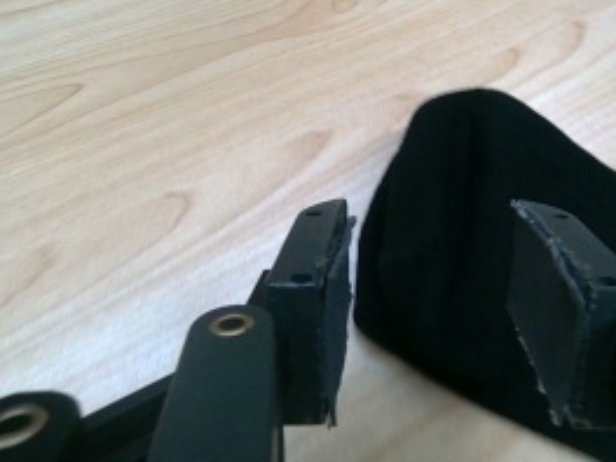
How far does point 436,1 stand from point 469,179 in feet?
0.293

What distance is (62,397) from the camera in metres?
0.066

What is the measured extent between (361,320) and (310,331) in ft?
0.195

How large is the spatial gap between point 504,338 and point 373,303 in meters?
0.035

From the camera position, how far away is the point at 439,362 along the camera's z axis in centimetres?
13.6

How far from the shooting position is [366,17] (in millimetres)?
201

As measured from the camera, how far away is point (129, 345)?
0.488 feet

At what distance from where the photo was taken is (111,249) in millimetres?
163

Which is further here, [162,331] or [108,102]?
[108,102]

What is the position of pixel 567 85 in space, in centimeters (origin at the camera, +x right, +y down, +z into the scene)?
(9.8, -5.5, 17.7)

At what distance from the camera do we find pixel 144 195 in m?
0.171

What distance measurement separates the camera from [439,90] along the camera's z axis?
181 millimetres

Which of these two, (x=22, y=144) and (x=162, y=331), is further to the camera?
(x=22, y=144)

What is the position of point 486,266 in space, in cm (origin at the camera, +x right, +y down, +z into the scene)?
(5.2, 1.0, 14.3)

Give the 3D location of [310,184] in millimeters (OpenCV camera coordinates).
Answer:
(1, -15, 167)

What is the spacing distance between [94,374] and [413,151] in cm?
11.3

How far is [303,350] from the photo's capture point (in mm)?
78

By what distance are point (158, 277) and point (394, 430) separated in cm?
8.0

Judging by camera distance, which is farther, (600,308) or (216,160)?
(216,160)

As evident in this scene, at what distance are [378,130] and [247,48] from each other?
63 millimetres

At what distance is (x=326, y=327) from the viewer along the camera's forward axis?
0.080 meters

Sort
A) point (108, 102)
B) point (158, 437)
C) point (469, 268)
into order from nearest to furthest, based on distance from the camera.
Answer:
point (158, 437) → point (469, 268) → point (108, 102)

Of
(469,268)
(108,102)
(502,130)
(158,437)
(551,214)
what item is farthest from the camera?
(108,102)
